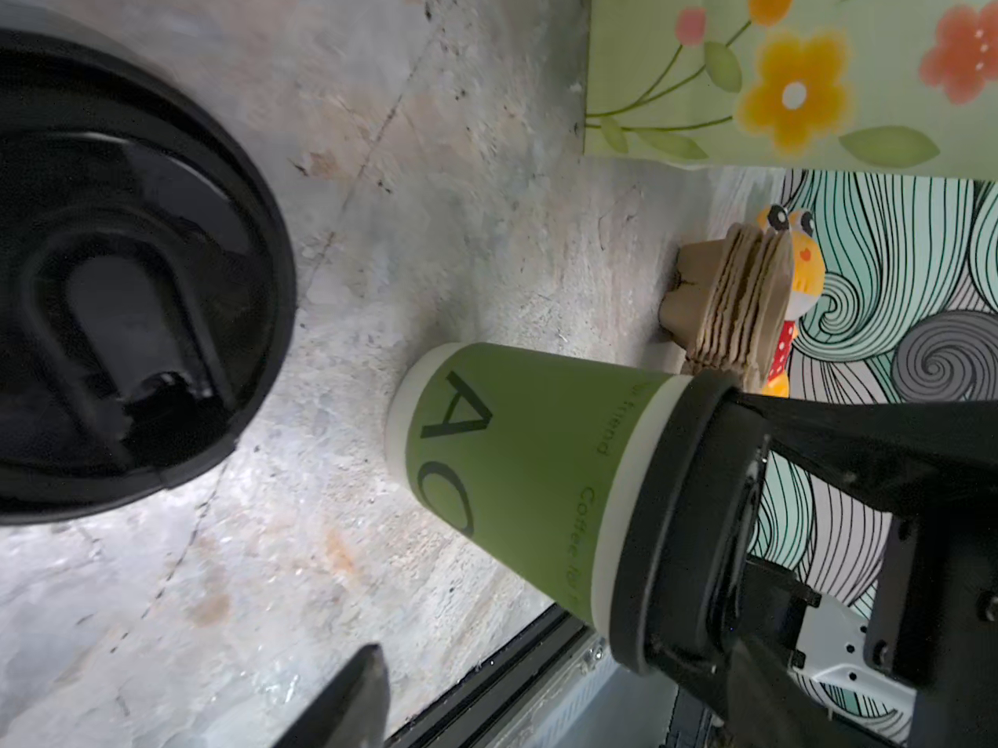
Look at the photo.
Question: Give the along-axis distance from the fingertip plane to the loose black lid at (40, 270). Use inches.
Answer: 1.1 in

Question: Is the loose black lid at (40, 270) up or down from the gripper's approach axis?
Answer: Up

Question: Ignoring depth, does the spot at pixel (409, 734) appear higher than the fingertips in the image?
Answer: No

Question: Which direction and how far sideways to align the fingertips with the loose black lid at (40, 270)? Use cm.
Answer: Left: 8.8 cm

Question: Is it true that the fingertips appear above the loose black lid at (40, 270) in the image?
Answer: No

